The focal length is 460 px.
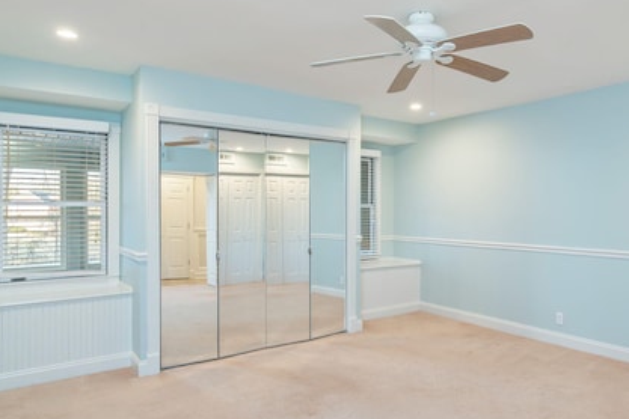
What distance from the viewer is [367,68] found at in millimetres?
3769

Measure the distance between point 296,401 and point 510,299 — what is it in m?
2.84

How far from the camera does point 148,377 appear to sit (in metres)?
4.00

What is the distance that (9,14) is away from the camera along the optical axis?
3128 millimetres

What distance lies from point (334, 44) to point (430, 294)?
3816mm

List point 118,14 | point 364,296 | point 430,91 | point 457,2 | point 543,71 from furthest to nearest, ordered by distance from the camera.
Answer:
point 364,296 → point 430,91 → point 543,71 → point 118,14 → point 457,2

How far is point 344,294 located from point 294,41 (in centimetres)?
284

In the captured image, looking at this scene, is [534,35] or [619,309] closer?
[534,35]

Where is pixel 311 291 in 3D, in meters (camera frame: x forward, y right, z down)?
(4.96, -0.01, 0.88)

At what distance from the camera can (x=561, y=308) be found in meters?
4.42

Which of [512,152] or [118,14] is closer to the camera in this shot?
[118,14]

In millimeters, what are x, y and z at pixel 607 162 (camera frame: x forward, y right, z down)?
(4050, 2787, -454)

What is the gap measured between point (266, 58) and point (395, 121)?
8.80 ft

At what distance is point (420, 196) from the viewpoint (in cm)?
615

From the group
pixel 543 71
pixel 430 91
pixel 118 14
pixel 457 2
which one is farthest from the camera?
pixel 430 91

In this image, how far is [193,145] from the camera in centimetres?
434

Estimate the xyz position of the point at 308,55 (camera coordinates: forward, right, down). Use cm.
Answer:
(357, -3, -117)

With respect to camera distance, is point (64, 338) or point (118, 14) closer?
point (118, 14)

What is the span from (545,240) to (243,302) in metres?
3.16

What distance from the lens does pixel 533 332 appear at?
4.67 m

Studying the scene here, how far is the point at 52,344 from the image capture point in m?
4.06

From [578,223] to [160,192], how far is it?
3.92 m

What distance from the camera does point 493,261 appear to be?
5155mm
